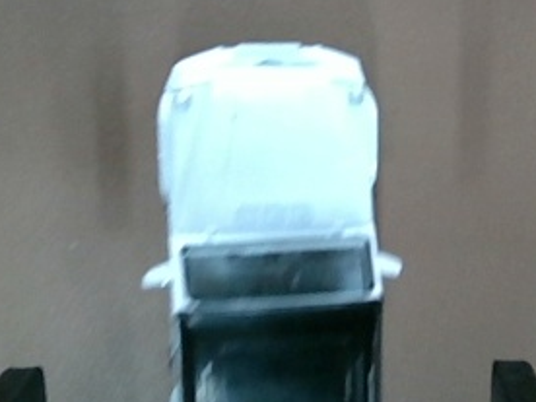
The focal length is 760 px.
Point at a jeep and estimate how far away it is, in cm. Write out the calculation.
Position in the image: (272, 206)
Endpoints: (171, 298), (381, 298)
Size in the image = 381 - 171 = 210 px
Actual size ≈ 4.5 cm
Depth = focal length · actual size / size in the image = 760 · 4.5 / 210 = 16.3 cm
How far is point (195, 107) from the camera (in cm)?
17.2
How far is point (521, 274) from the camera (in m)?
0.215
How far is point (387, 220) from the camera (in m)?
0.208
